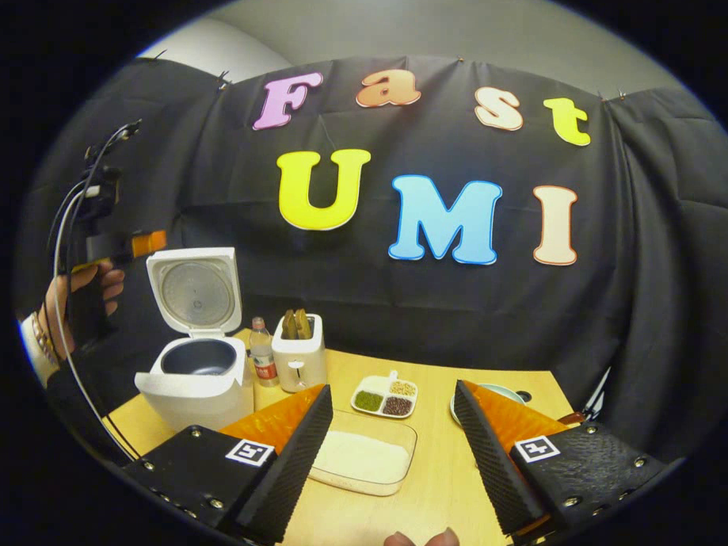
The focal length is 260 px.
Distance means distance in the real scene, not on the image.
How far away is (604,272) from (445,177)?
672 mm

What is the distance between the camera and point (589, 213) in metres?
0.58

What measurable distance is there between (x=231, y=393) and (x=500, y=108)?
44.96 inches

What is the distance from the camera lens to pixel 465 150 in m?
0.67

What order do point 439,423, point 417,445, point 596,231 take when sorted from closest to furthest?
point 417,445, point 439,423, point 596,231

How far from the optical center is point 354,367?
0.71 metres

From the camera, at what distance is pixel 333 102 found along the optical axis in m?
0.72

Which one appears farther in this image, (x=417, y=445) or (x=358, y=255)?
(x=358, y=255)

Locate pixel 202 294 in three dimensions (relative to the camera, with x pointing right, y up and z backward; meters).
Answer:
(-0.377, -0.051, -0.503)

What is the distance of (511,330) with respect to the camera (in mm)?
726

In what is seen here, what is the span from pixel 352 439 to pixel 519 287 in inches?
26.95

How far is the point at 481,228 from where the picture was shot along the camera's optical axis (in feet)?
2.33

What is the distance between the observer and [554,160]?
588 millimetres

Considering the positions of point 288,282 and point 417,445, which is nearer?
point 417,445

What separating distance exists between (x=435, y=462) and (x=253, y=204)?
98.5 centimetres

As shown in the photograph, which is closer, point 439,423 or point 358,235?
point 439,423

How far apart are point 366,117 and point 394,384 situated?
0.94m

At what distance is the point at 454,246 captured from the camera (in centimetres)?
73.7

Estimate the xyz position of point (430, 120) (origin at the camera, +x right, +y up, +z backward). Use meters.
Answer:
(0.199, 0.572, -0.672)

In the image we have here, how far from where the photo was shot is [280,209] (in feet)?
2.64

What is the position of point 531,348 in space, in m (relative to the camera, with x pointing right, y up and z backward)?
(0.575, -0.296, -0.710)

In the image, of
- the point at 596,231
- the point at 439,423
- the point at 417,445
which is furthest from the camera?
the point at 596,231

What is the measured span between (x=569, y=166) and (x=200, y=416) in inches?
48.42
